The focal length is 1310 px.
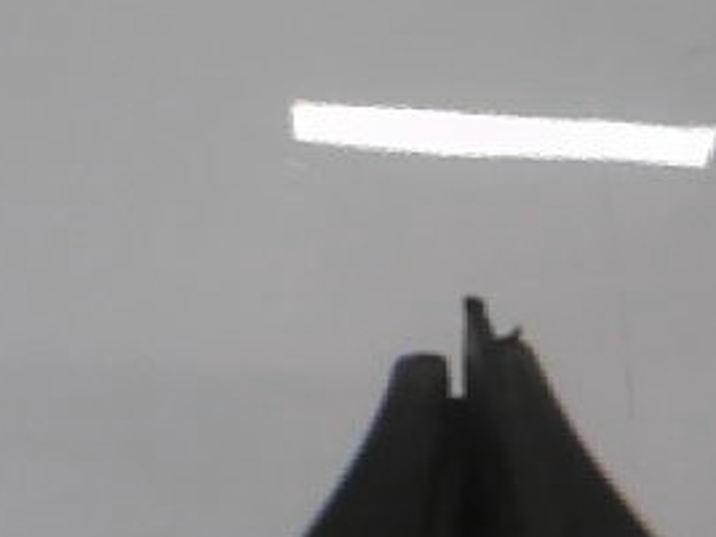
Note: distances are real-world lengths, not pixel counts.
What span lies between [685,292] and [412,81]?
0.310 feet

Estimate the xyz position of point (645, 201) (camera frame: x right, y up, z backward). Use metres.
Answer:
(0.079, 0.018, -0.359)

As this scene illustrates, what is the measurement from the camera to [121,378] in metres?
0.365

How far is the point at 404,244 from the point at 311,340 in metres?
0.036

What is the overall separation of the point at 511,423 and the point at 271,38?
0.909 feet

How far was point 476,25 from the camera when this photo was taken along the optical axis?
0.361m

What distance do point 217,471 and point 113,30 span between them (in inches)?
4.83

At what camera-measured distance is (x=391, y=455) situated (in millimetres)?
95

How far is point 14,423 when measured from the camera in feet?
1.202

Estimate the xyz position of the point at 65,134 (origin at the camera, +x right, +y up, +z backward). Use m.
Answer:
(-0.080, 0.037, -0.365)

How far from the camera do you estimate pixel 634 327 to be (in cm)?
35.9

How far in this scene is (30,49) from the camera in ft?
1.199

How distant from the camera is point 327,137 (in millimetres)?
363

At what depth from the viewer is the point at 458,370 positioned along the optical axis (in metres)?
0.325

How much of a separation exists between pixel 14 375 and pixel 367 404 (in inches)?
3.71

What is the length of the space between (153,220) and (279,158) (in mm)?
38

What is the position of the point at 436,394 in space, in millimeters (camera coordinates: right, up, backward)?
(6, -10, -105)

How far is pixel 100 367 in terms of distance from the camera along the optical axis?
36.5cm
